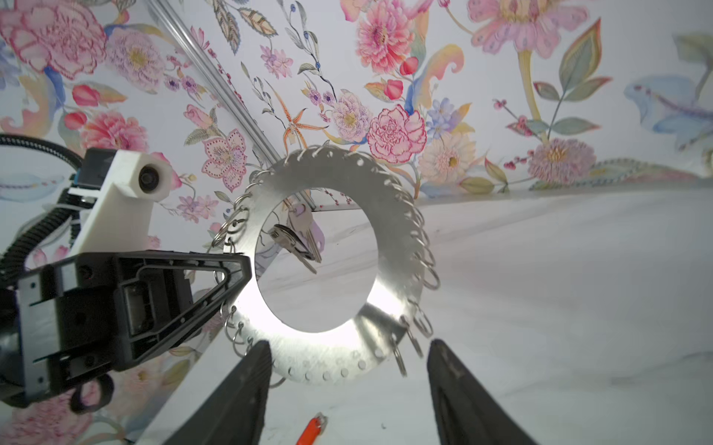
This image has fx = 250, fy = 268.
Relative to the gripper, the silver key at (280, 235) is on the left.
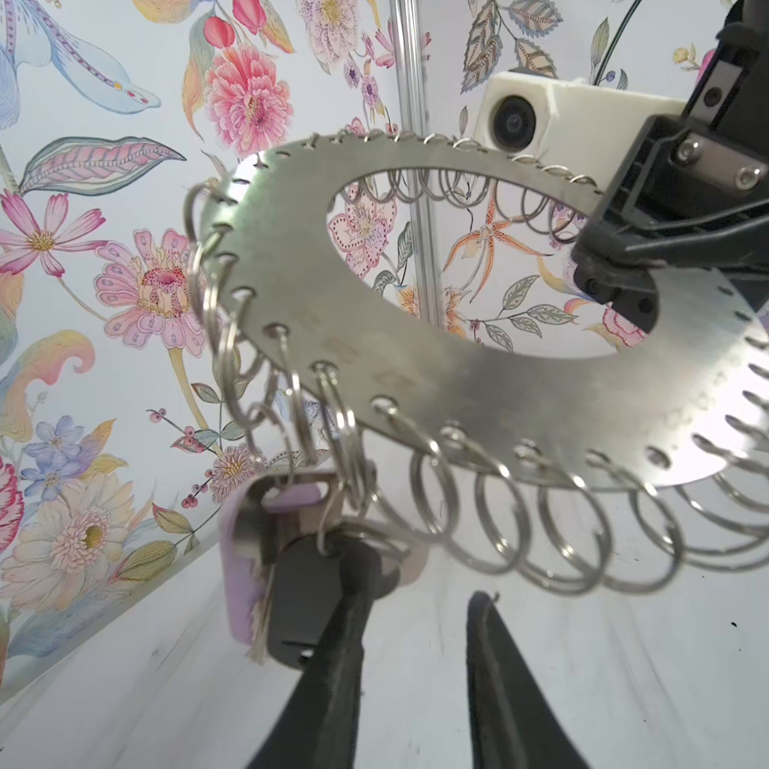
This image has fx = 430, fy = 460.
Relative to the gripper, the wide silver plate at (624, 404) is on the right.
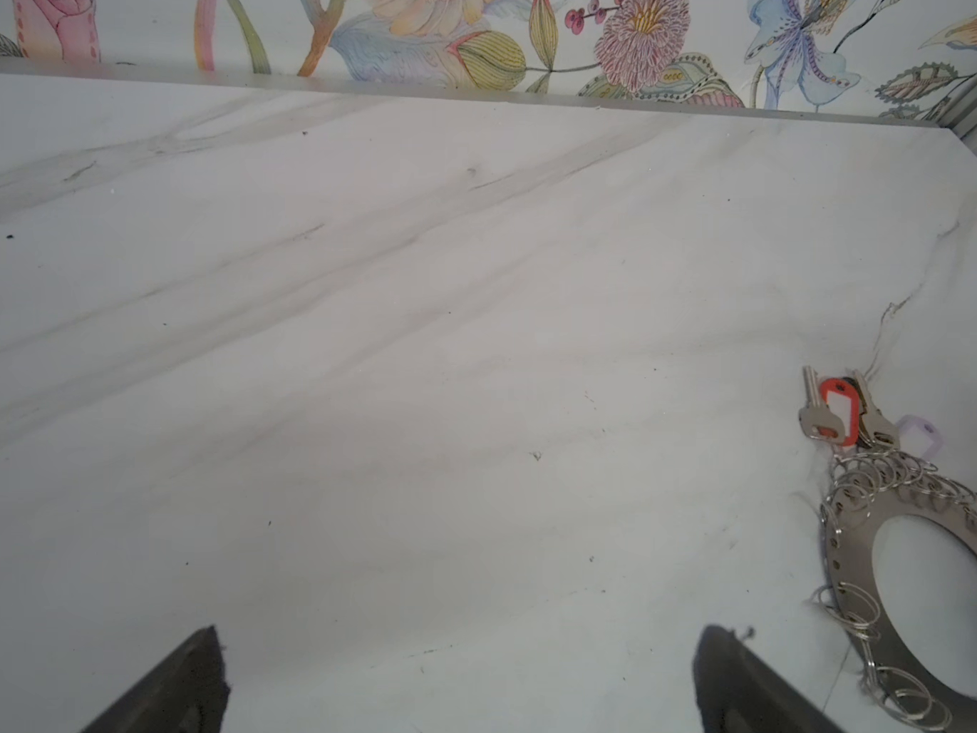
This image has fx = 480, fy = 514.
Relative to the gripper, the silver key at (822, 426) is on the right.
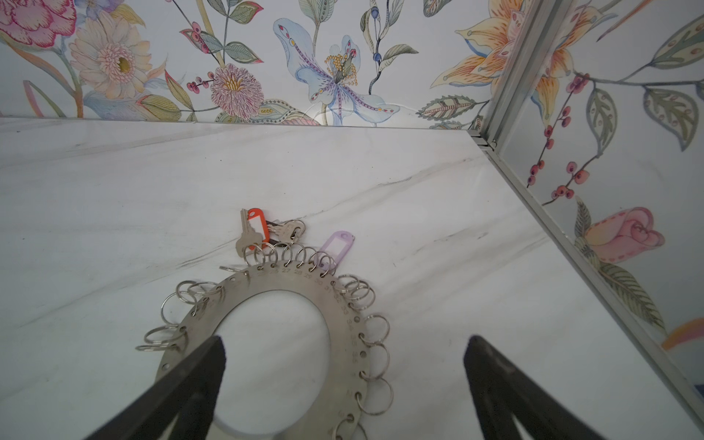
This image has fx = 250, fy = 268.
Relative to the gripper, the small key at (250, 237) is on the left.
